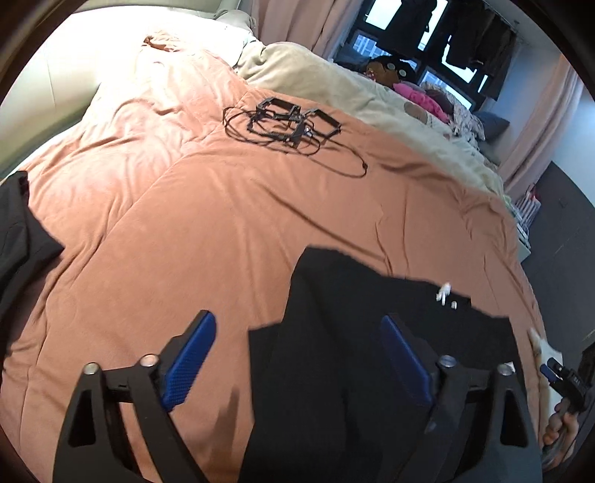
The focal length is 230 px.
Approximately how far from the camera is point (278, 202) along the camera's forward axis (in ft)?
1.188

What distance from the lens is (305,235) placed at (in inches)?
13.20

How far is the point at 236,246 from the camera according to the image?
0.921ft

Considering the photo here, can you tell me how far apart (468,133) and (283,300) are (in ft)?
6.180

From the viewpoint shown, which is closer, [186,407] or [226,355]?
[186,407]

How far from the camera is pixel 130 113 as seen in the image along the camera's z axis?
348mm

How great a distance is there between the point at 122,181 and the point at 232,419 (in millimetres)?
369

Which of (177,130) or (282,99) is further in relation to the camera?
(282,99)

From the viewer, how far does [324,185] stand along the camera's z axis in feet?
1.456

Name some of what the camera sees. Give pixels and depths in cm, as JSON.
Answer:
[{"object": "orange bedspread", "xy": [223, 230], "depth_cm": 28.9}]

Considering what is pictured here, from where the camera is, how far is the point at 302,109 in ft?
1.915

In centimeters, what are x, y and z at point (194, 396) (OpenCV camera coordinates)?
(-8.9, 12.7, 15.7)

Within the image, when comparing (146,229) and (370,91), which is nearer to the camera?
(146,229)

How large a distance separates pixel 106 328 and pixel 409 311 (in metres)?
0.350

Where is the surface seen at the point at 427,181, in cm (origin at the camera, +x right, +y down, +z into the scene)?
(41.9, -22.4, 62.3)

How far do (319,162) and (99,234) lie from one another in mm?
462

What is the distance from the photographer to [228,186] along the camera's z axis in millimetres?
350

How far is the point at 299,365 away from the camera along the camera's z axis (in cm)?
19.0
